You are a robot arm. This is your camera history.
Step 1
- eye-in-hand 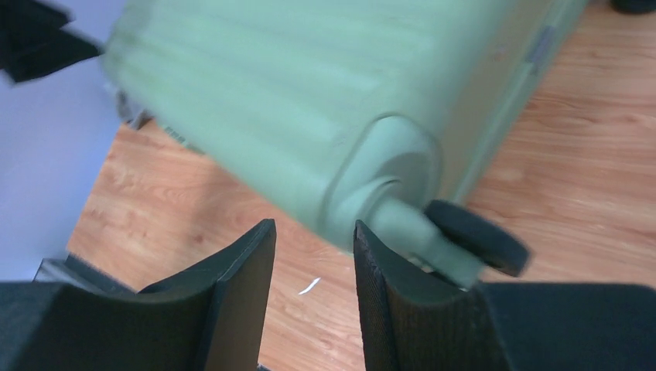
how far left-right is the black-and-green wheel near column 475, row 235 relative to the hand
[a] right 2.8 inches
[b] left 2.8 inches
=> [a]
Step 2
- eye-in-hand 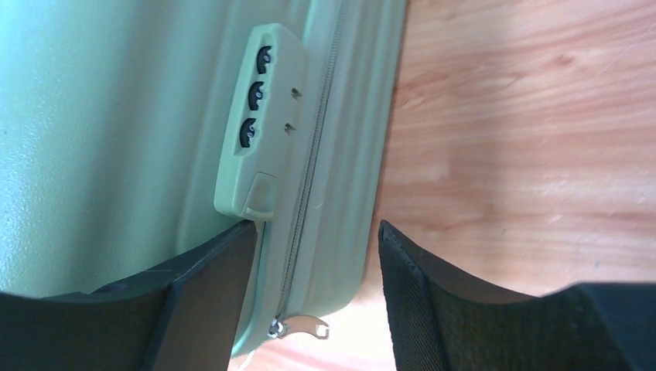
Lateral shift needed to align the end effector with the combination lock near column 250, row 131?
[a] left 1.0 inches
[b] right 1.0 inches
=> [a]
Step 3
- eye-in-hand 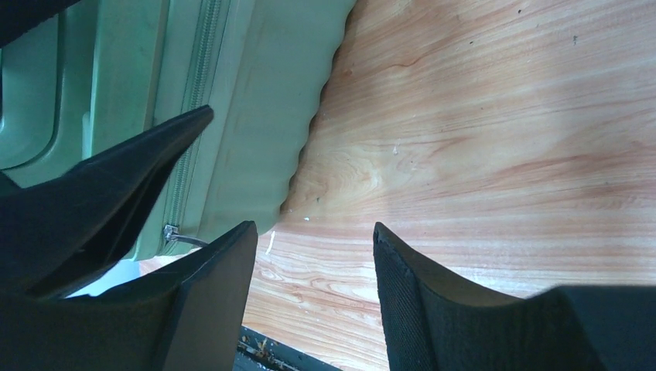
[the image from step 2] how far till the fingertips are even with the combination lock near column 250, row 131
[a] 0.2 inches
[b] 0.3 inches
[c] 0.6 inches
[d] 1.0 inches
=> [d]
